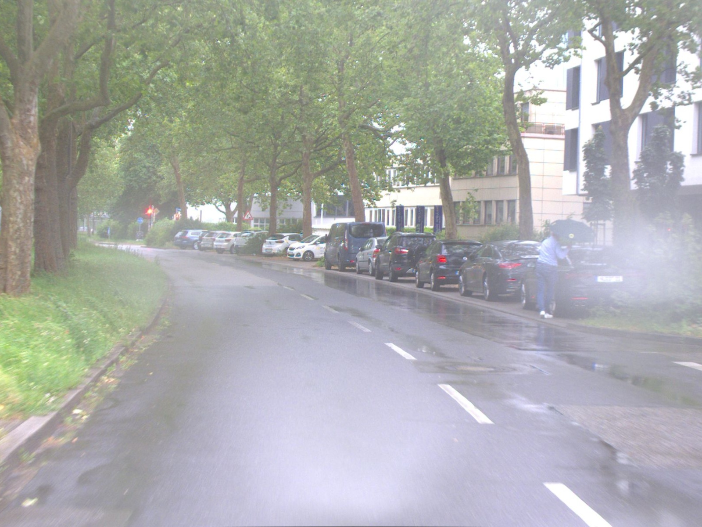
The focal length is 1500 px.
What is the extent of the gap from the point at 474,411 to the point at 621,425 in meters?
1.30

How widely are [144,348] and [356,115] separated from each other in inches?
1980

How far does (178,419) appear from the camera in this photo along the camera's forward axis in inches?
480

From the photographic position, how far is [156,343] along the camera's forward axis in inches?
789

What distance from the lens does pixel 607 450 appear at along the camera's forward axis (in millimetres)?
10924

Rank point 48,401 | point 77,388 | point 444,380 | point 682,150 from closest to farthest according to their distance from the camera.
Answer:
point 48,401 → point 77,388 → point 444,380 → point 682,150

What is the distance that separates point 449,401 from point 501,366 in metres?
3.84

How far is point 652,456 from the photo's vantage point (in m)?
10.8

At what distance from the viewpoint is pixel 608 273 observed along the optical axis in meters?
28.2

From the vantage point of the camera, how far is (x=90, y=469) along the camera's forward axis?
9.84 meters

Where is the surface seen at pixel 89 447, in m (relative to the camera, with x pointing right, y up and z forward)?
(-1.88, -1.31, 10.81)

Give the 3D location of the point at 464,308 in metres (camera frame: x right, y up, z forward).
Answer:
(3.12, -1.24, 41.44)

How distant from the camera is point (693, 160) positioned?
53160 mm

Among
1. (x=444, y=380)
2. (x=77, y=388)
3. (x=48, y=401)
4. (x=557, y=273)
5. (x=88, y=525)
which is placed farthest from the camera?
(x=557, y=273)

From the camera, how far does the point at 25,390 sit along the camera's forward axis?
38.5 feet

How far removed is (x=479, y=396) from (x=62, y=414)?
4.11 metres

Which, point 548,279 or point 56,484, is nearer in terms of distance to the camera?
point 56,484

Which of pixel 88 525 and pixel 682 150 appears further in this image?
pixel 682 150

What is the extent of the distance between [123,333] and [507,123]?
37.3 meters

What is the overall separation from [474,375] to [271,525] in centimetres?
863

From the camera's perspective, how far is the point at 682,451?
1107cm

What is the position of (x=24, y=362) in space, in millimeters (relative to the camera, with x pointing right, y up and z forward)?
(-2922, -878, 13436)
